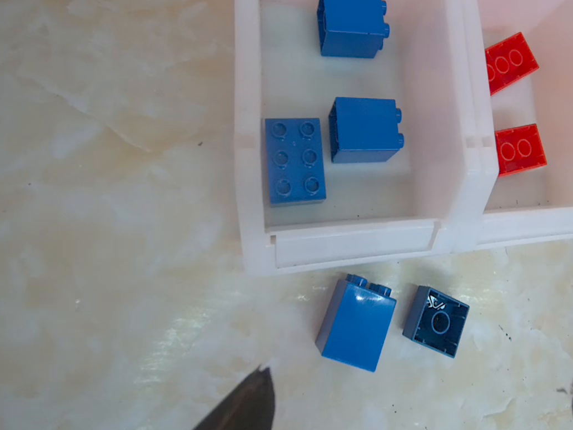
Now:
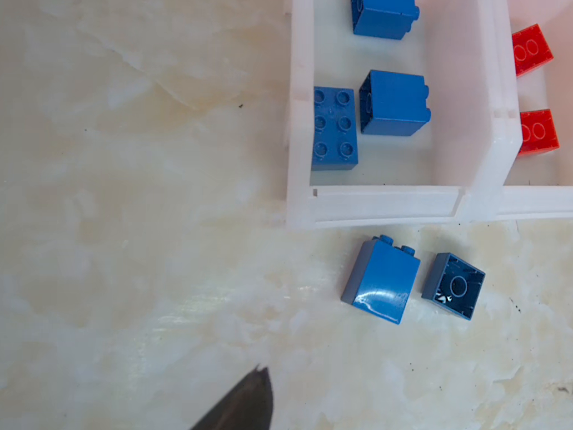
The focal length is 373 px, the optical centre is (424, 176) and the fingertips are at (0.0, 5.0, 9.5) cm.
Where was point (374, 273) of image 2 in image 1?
[346, 316]
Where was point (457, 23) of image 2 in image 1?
[431, 39]
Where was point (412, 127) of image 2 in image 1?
[385, 154]
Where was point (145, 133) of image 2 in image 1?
[96, 181]
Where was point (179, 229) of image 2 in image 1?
[135, 282]
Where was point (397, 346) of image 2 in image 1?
[378, 388]
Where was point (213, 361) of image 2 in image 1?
[177, 421]
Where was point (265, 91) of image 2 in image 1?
[225, 126]
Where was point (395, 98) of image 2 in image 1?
[363, 125]
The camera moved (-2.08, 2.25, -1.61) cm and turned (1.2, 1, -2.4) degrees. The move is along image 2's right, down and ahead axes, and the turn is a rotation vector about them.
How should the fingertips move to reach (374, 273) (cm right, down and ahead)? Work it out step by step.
Same point in image 1: (346, 316)
Lens distortion: small
Without the rotation = (346, 316) rotated by (-1.2, -1, 2.4) degrees = (332, 322)
Disparity in y = 322 - 273 = 49 px
Pixels from centre = 322 - 176 = 146 px
Depth = (focal length * move down - pixels from centre * move ahead) / disparity = (373 * 2.25 - 146 * (-1.61)) / 49 = (839.25 - (-235.06)) / 49 = 1074.31 / 49 = 21.9 cm
Right of the camera ≈ -2.9 cm
Down from the camera ≈ 5.3 cm
From the fingertips = (right, down, depth) - fingertips = (-2.9, 5.3, 21.9) - (0.0, 5.0, 9.5) = (-2.9, 0.3, 12.4) cm
Would closing now pinch that exact spot? no
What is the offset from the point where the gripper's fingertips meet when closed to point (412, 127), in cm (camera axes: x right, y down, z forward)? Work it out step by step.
Same point in image 1: (385, 154)
Lens distortion: small
Without the rotation = (385, 154) rotated by (-1.2, -1, 2.4) degrees = (379, 160)
Disparity in x = 379 - 412 = -33 px
Pixels from centre = 379 - 424 = -45 px
Depth = (focal length * move right - pixels from centre * move ahead) / disparity = (373 * (-2.08) - (-45) * (-1.61)) / (-33) = (-775.84 - 72.45) / (-33) = -848.29 / (-33) = 25.7 cm
Right of the camera ≈ -0.8 cm
Down from the camera ≈ -3.1 cm
From the fingertips = (right, down, depth) - fingertips = (-0.8, -3.1, 25.7) - (0.0, 5.0, 9.5) = (-0.8, -8.1, 16.2) cm
Would closing now pinch that exact spot? no
